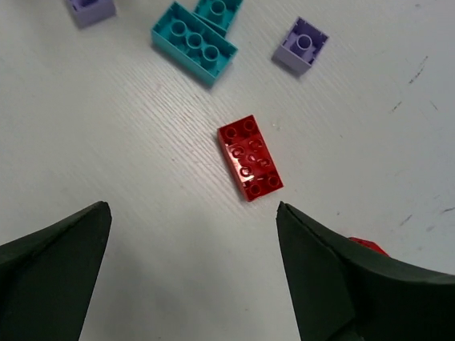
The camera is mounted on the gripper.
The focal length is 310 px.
(1) When handing tools across in bottom-to-top image order, which of the red two-by-four studded plastic brick at [242, 142] or the teal plastic brick at [179, 34] passes over first?
Solution: The red two-by-four studded plastic brick.
(2) For a person standing where the camera is and facing the same way, which hand, right or left, is nearer to the lavender plastic brick at [304, 42]?
Solution: Right.
(3) Would the lavender plastic brick at [304, 42] mostly fit inside a crop of the image's left half?
Solution: No.
